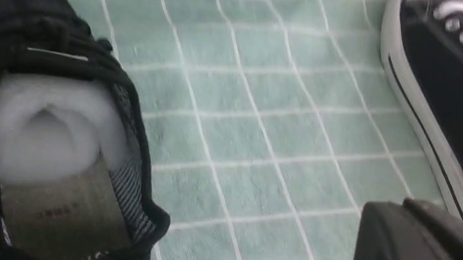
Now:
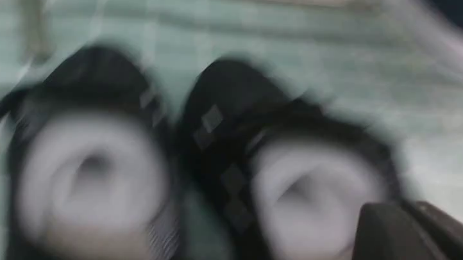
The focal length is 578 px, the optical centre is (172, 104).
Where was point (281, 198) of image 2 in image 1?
[25, 127]
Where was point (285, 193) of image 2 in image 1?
[28, 123]
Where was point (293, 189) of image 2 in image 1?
[40, 115]
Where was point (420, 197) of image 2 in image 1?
[179, 88]
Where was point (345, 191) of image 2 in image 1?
[90, 115]
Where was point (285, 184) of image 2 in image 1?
[27, 114]
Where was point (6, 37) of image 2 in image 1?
out of view
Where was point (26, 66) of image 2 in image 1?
out of view
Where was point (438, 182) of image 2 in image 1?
[198, 70]
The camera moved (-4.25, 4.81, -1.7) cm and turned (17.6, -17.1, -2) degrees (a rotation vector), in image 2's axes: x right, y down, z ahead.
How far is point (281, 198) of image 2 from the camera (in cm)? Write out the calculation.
Same point in image 1: (25, 127)
Lens distortion: small
With the camera's turn undone = (25, 127) rotated by (-17.6, 17.1, 2) degrees = (195, 308)
Parallax in y = 308 - 198 = 110 px
Pixels from centre = 308 - 104 = 204 px
Depth = (focal length * move down - pixels from centre * move ahead) / parallax = (578 * 4.81 - 204 * (-1.7)) / 110 = (2780.18 - (-346.8)) / 110 = 3126.98 / 110 = 28.4 cm
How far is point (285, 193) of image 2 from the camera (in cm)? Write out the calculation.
Same point in image 1: (28, 123)
Lens distortion: small
With the camera's turn undone = (28, 123) rotated by (-17.6, 17.1, 2) degrees = (198, 304)
Parallax in y = 304 - 193 = 111 px
Pixels from centre = 304 - 104 = 200 px
Depth = (focal length * move down - pixels from centre * move ahead) / parallax = (578 * 4.81 - 200 * (-1.7)) / 111 = (2780.18 - (-340)) / 111 = 3120.18 / 111 = 28.1 cm
